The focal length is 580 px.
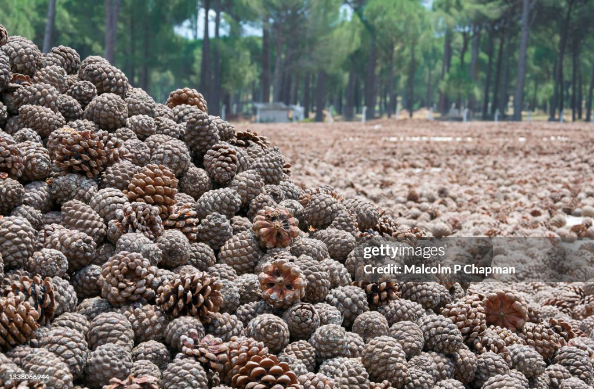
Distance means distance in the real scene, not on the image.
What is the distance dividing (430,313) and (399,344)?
0.40m

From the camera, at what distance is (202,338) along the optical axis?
6.88 ft

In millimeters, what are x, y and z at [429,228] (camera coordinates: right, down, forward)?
(1176, 301, 5113)

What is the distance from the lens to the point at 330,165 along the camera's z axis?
30.0ft

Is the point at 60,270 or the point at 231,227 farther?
the point at 231,227

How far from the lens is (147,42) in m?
32.8

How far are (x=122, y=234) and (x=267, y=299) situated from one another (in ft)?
2.14

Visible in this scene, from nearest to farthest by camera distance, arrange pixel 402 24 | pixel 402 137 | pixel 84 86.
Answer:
pixel 84 86
pixel 402 137
pixel 402 24

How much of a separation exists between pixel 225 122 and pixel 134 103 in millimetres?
505

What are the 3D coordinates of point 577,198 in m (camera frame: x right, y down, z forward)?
(3.16, 0.05, 6.50)

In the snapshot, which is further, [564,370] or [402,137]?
[402,137]

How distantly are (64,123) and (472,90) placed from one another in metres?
43.6

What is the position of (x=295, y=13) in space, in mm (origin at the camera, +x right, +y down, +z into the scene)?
(-88, -10984, 34906)

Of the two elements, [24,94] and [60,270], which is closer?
[60,270]

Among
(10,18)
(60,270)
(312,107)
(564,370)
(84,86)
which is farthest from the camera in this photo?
(312,107)

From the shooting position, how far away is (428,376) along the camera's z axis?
7.41 feet

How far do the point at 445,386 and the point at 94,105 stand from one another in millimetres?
2138

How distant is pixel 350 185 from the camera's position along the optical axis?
7.11 m

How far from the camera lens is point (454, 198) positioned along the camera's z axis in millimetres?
6504

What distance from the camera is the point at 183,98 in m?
3.47

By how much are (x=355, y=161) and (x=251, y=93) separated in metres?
58.0

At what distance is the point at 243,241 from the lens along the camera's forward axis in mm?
2592

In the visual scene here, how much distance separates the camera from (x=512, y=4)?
36469mm
